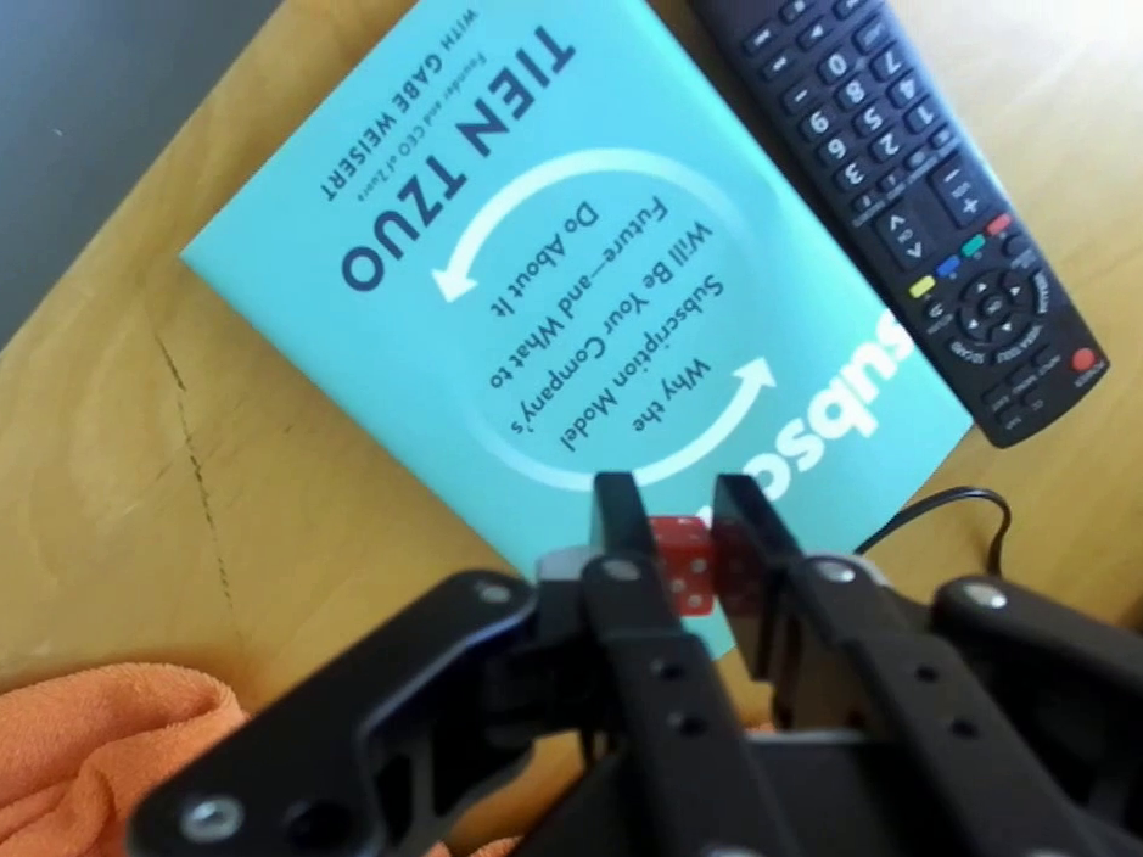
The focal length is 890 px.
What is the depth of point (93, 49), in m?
0.495
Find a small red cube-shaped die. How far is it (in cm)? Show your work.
Location: (685, 555)
Endpoints: (678, 516), (698, 616)
Size in the image = √((698 − 678)² + (616 − 516)²) = 102 px
Real size ≈ 1.9 cm
Distance = focal length × real size ÷ size in the image = 890 × 1.9 ÷ 102 = 16.6 cm
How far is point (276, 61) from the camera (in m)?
0.291
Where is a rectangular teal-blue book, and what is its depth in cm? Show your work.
Location: (524, 251)
Endpoints: (352, 72), (853, 544)
Size in the image = √((853 − 352)² + (544 − 72)²) = 688 px
Real size ≈ 23.4 cm
Distance = focal length × real size ÷ size in the image = 890 × 23.4 ÷ 688 = 30.3 cm
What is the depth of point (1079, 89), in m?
0.321
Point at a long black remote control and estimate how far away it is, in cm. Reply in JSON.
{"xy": [908, 199], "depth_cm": 30.0}
